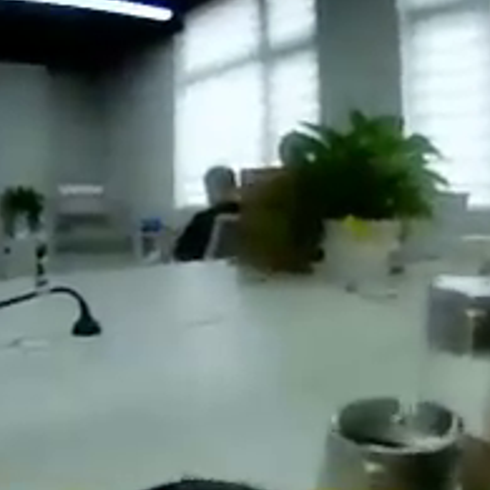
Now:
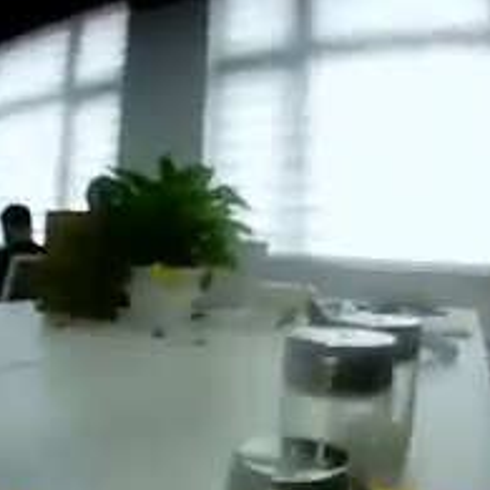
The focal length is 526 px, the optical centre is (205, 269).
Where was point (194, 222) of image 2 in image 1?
[386, 173]
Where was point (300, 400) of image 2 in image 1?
[440, 358]
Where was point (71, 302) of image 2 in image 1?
[269, 258]
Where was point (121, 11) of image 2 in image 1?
out of view
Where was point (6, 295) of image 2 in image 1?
[210, 253]
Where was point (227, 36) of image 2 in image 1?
out of view
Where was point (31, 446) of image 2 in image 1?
[193, 399]
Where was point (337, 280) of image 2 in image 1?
out of view
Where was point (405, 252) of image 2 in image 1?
out of view
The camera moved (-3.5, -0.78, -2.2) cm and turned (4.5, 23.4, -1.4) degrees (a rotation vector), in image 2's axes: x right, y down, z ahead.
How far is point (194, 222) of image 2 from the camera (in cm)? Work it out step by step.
Same point in image 1: (386, 173)
Lens distortion: too large to triangulate
Estimated depth ≈ 112.8 cm
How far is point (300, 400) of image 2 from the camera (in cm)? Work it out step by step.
Same point in image 1: (440, 358)
Lens distortion: too large to triangulate
Estimated depth ≈ 23.8 cm
